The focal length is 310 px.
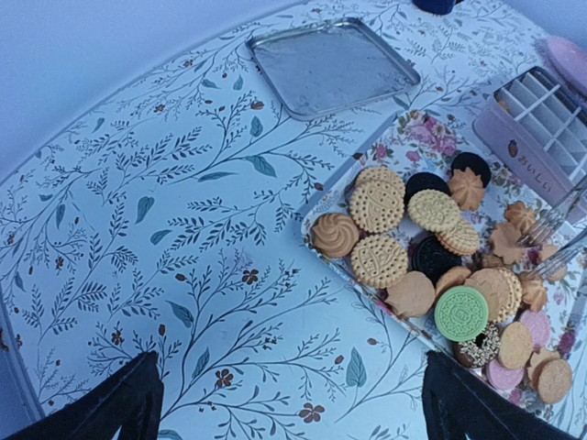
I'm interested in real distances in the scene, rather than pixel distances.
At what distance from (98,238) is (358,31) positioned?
1.485 ft

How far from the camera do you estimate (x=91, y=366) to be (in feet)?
0.746

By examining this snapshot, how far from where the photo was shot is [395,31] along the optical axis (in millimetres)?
425

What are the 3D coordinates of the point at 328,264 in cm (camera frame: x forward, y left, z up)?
(24.9, -3.1, -3.9)

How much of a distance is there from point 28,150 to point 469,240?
56.7cm

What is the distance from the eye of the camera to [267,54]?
395 millimetres

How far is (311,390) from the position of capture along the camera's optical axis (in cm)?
22.2

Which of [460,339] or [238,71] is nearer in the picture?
[460,339]

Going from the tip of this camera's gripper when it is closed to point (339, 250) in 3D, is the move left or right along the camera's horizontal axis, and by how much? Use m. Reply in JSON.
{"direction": "right", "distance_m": 0.041}

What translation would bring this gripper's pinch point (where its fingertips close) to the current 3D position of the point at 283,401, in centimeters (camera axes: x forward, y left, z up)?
(12.5, 0.6, -9.6)

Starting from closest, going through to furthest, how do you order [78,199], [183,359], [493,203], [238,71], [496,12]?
1. [183,359]
2. [493,203]
3. [78,199]
4. [238,71]
5. [496,12]

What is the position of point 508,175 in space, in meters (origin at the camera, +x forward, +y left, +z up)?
(0.289, -0.243, 0.045)

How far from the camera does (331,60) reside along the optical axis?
1.261 ft

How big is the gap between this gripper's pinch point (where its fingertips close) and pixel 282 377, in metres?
0.154

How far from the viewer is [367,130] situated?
332 mm

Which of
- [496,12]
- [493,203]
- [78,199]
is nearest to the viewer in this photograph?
[493,203]

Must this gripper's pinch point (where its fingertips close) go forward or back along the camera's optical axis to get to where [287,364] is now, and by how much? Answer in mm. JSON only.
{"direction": "forward", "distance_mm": 138}

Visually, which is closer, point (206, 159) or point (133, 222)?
point (133, 222)

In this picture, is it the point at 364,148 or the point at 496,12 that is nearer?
the point at 364,148

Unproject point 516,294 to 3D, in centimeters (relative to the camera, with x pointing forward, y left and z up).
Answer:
(21.8, -19.7, -6.9)

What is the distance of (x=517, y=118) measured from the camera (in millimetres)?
278

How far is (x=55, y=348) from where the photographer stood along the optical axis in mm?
232

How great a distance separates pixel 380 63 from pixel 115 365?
1.533ft

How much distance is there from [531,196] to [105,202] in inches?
18.56

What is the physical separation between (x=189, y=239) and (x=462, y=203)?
0.264m

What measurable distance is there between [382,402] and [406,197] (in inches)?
7.20

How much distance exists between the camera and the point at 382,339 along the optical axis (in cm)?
23.7
